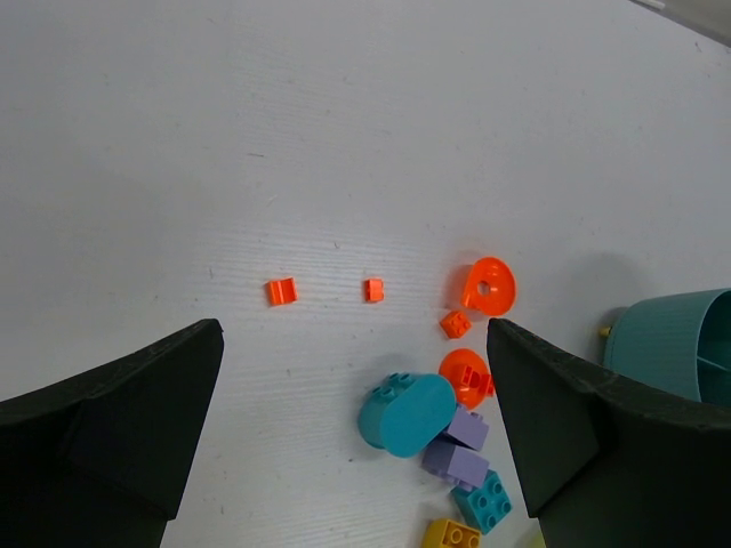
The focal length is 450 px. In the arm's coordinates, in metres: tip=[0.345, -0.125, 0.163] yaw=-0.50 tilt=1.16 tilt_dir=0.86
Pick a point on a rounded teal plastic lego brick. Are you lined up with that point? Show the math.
Rounded teal plastic lego brick: pixel (404, 413)
Spot straight below the gripper: (257, 354)
Offset right in the picture ≈ 0.089 m
Offset up in the picture ≈ -0.038 m
Picture right, in the arm's axes = (cos(yaw), sin(yaw)) = (cos(-0.50), sin(-0.50)) = (0.878, -0.479)
Picture up, in the arm's axes = (-sin(yaw), cos(yaw)) = (0.479, 0.878)
Move = offset right * picture right + offset up * picture up = 0.089 * (0.878, -0.479) + (-0.038) * (0.479, 0.878) = (0.060, -0.076) m
Target = tip + move = (0.345, -0.125) + (0.060, -0.076) = (0.405, -0.201) m
Distance to move = sqrt(0.060^2 + (-0.076)^2) = 0.097 m
Lined up (within 0.02 m)? 0.097 >= 0.02, so no
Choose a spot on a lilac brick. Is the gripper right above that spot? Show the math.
Lilac brick: pixel (465, 430)
Spot straight below the gripper: (257, 354)
Offset right in the picture ≈ 0.137 m
Offset up in the picture ≈ -0.051 m
Picture right, in the arm's axes = (cos(yaw), sin(yaw)) = (cos(-0.50), sin(-0.50)) = (0.878, -0.479)
Picture up, in the arm's axes = (-sin(yaw), cos(yaw)) = (0.479, 0.878)
Move = offset right * picture right + offset up * picture up = 0.137 * (0.878, -0.479) + (-0.051) * (0.479, 0.878) = (0.096, -0.110) m
Target = tip + move = (0.345, -0.125) + (0.096, -0.110) = (0.441, -0.235) m
Distance to move = sqrt(0.096^2 + (-0.110)^2) = 0.146 m
Lined up (within 0.02 m)? 0.146 >= 0.02, so no
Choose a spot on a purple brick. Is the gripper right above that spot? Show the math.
Purple brick: pixel (458, 465)
Spot straight below the gripper: (257, 354)
Offset right in the picture ≈ 0.131 m
Offset up in the picture ≈ -0.073 m
Picture right, in the arm's axes = (cos(yaw), sin(yaw)) = (cos(-0.50), sin(-0.50)) = (0.878, -0.479)
Picture up, in the arm's axes = (-sin(yaw), cos(yaw)) = (0.479, 0.878)
Move = offset right * picture right + offset up * picture up = 0.131 * (0.878, -0.479) + (-0.073) * (0.479, 0.878) = (0.080, -0.127) m
Target = tip + move = (0.345, -0.125) + (0.080, -0.127) = (0.425, -0.252) m
Distance to move = sqrt(0.080^2 + (-0.127)^2) = 0.150 m
Lined up (within 0.02 m)? 0.150 >= 0.02, so no
